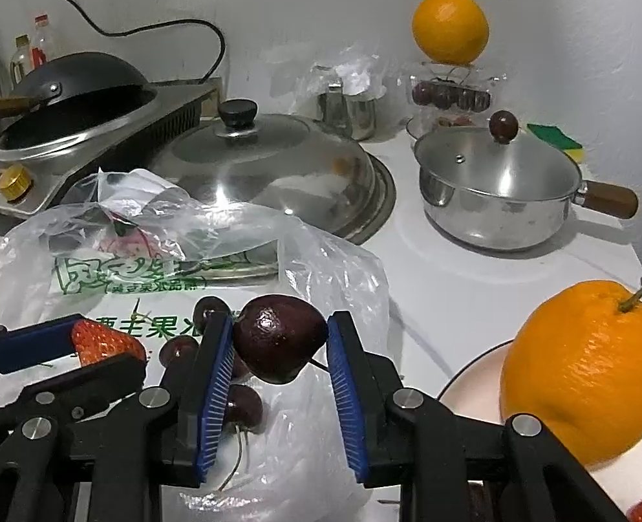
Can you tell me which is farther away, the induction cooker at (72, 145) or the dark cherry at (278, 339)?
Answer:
the induction cooker
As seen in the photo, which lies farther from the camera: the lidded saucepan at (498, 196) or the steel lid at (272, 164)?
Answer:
the steel lid
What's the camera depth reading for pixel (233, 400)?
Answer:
8.2 inches
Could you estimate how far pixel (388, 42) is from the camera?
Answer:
21.2 inches
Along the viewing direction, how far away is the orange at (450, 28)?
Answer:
14.6 inches
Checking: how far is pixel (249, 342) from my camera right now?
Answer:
4.5 inches
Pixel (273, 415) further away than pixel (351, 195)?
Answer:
no
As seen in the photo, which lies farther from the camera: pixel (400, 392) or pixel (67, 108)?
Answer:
pixel (67, 108)
